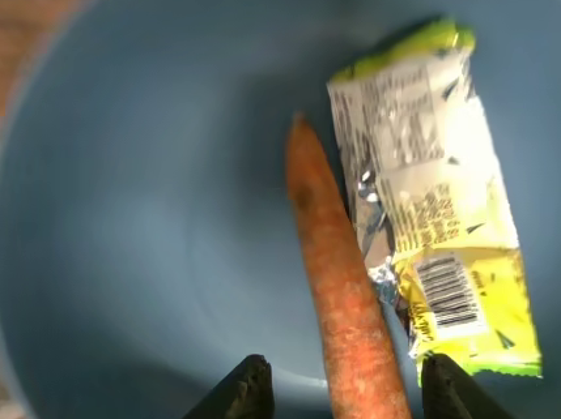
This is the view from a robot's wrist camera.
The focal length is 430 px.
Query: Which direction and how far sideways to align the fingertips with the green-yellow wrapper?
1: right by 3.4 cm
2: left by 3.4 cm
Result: 1
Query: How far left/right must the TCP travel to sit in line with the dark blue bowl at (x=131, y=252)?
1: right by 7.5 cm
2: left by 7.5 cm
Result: 2
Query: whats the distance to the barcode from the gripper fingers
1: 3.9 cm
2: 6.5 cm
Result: 2
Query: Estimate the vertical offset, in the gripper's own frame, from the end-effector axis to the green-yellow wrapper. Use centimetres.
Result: Up by 1.5 cm.
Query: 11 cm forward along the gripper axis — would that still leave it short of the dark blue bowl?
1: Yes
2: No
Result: 2
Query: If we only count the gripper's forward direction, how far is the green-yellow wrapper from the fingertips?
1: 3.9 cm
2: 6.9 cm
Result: 2
